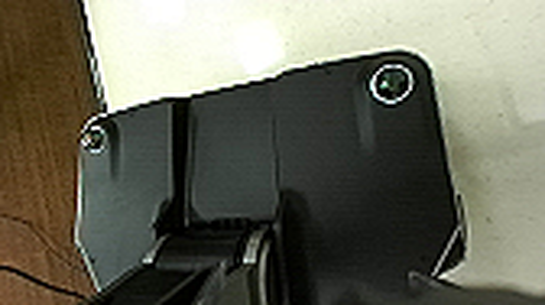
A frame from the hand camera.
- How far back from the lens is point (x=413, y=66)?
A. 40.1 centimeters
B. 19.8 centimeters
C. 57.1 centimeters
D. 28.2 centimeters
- A.
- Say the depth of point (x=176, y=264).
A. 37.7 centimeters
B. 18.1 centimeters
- A.
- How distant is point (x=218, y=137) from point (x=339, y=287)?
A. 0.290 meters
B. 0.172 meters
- A.
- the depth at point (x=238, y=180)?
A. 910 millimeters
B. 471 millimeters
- B.
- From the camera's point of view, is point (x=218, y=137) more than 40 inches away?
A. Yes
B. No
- B.
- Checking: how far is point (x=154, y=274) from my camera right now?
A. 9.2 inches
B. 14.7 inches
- B.
